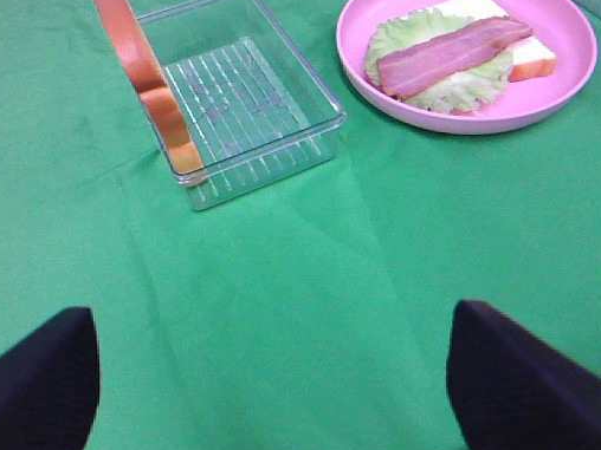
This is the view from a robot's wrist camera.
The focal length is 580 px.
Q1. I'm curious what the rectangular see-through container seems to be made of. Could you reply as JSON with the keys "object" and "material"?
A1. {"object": "rectangular see-through container", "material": "clear plastic"}

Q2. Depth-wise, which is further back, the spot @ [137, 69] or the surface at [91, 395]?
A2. The spot @ [137, 69]

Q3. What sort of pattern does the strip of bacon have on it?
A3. It has lighter and darker streaks running along its length.

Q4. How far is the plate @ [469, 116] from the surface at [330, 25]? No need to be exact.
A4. ~17 cm

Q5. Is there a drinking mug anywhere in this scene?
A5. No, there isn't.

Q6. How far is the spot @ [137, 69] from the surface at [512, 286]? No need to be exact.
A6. ~28 cm

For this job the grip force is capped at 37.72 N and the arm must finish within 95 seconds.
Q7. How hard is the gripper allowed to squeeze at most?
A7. 37.72 N

